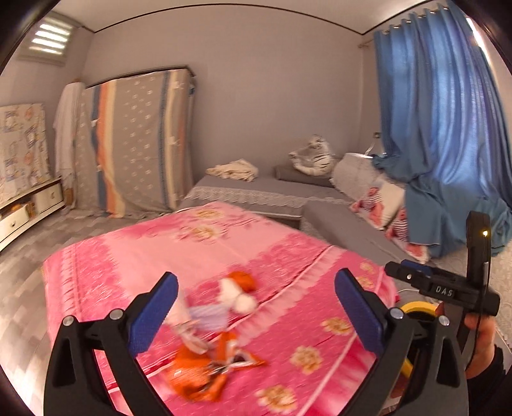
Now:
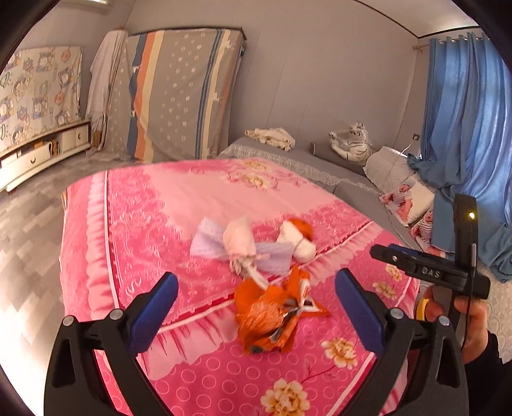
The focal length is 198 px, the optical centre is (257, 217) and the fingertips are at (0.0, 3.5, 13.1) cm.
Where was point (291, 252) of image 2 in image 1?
[225, 311]
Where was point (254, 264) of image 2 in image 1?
[191, 328]
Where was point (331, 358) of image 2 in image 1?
[265, 405]
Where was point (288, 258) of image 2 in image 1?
[224, 317]
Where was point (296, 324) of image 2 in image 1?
[225, 380]
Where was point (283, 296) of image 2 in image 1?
[211, 358]
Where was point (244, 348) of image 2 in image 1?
[187, 397]
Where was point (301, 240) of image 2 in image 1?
[239, 295]
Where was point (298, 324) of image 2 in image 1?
[230, 378]
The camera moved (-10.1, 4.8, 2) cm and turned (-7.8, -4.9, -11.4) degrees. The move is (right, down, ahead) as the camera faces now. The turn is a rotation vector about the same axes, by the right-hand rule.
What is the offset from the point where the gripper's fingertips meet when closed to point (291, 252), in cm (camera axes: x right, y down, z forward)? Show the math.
Match in image 1: (225, 311)
Lens distortion: too large to triangulate
Depth: about 29.0 cm
Right of the camera: about 5.2 cm
Down from the camera: about 5.2 cm
Offset = (right, down, depth) - fingertips = (5.2, 5.2, 29.0) - (0.0, 3.5, 13.1) = (5.2, 1.7, 15.9) cm
Would the fingertips close on that exact spot? no
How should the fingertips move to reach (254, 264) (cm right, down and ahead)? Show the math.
Match in image 1: (191, 328)
Lens distortion: too large to triangulate
Depth: about 26.9 cm
Right of the camera = (x - centre x) * depth / focal length = (254 - 257) * 26.9 / 198 = -0.4 cm
Down from the camera = (y - centre y) * depth / focal length = (264 - 217) * 26.9 / 198 = 6.4 cm
Offset = (right, down, depth) - fingertips = (-0.4, 6.4, 26.9) - (0.0, 3.5, 13.1) = (-0.4, 2.9, 13.8) cm
Would the fingertips close on that exact spot? no
